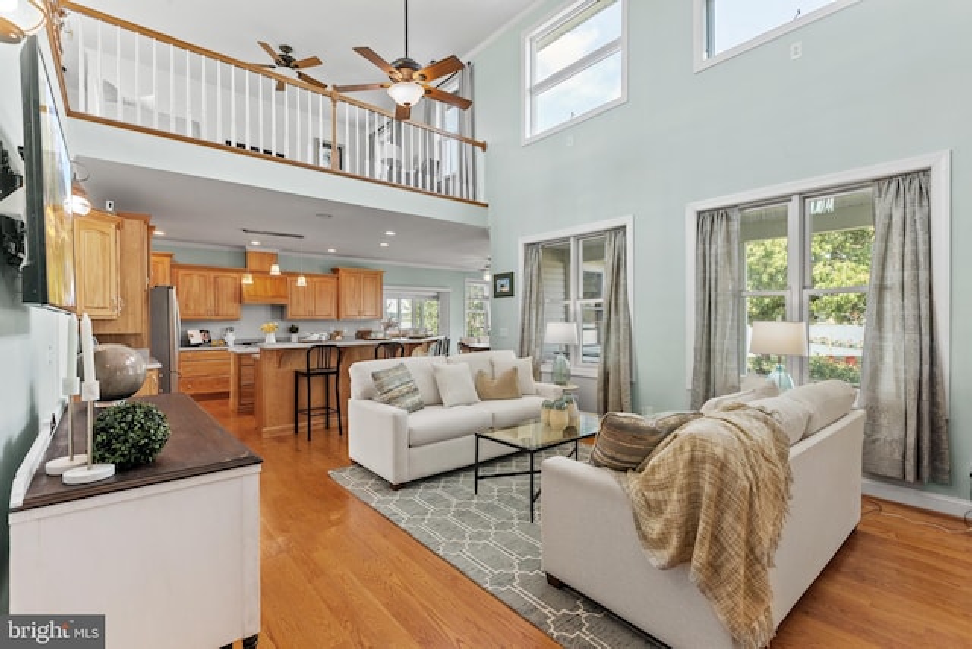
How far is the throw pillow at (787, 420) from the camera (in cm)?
202.0
